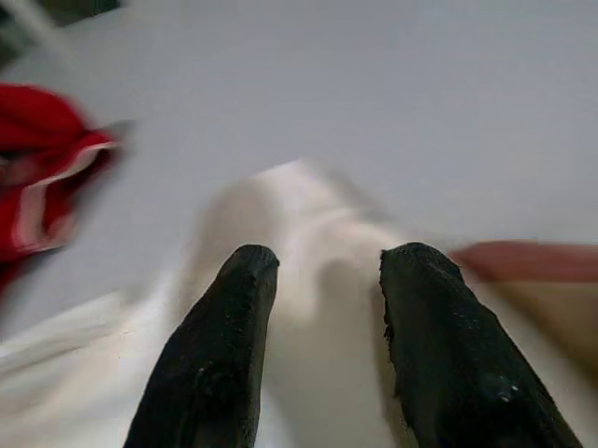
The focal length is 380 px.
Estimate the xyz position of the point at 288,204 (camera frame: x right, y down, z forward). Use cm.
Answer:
(-0.4, -0.7, 17.8)

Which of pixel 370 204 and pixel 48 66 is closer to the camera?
pixel 370 204

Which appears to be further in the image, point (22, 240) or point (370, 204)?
point (22, 240)

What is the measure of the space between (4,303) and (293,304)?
0.851 ft

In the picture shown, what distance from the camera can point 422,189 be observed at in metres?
0.173

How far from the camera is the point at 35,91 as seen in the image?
0.297 m

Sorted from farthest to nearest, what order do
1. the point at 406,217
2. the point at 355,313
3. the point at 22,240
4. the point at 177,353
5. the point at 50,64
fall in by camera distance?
the point at 50,64 > the point at 22,240 > the point at 406,217 > the point at 355,313 > the point at 177,353

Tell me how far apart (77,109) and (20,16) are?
0.929 metres

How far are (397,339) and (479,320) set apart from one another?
0.79 inches

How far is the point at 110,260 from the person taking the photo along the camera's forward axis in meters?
0.248

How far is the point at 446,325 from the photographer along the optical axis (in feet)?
0.216

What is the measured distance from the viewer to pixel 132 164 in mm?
322

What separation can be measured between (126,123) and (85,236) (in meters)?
0.150

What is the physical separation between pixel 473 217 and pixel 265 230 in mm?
88

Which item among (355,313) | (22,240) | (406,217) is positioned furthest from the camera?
(22,240)

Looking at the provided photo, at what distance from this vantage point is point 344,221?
0.504 feet

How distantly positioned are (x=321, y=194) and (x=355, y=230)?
0.142ft

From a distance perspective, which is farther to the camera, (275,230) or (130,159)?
(130,159)

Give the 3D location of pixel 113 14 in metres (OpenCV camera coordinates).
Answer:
(-0.395, -0.439, 0.797)

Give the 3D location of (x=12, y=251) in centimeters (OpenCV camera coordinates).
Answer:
(-19.2, 2.2, 25.0)

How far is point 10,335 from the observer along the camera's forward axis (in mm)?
246

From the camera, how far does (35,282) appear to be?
271mm

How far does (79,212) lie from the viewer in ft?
0.975
